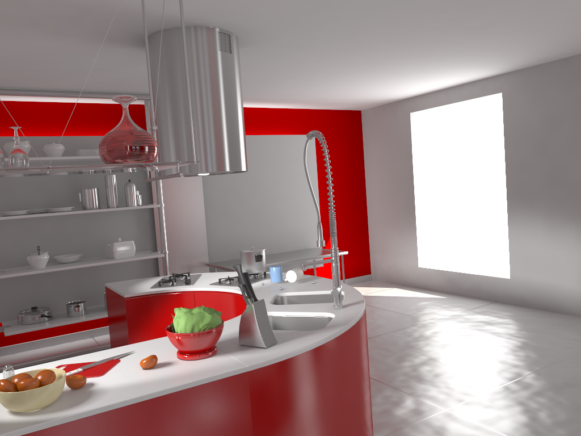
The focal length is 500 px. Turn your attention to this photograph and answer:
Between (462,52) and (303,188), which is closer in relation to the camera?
(462,52)

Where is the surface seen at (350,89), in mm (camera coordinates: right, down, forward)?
(704, -1497, 5861)

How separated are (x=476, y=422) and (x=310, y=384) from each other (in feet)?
5.32

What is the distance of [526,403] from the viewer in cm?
328

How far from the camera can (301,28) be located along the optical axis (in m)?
3.48

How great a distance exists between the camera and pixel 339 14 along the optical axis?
324cm

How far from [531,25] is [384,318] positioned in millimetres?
3197

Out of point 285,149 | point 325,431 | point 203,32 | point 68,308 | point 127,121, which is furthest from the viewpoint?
point 285,149

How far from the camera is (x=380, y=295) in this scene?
21.9 feet

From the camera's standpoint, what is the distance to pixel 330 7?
311cm

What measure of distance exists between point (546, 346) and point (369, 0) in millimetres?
3233

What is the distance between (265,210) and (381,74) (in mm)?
2251

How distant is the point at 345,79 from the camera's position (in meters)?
5.30

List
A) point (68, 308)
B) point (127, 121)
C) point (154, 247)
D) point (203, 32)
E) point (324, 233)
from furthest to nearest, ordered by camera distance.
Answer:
1. point (324, 233)
2. point (154, 247)
3. point (68, 308)
4. point (203, 32)
5. point (127, 121)

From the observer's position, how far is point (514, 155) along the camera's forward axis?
5.55 m

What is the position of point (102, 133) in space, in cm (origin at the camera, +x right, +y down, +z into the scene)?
(-211, -95, 566)

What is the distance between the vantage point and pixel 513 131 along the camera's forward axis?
5534mm

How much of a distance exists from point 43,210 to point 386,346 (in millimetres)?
3486

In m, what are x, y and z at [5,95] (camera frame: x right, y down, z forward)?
(-2.61, -1.13, 4.61)

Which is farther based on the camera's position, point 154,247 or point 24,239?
point 154,247

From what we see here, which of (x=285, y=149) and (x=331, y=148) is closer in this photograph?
(x=285, y=149)

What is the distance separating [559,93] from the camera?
506 centimetres

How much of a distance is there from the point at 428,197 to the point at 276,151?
2.25m
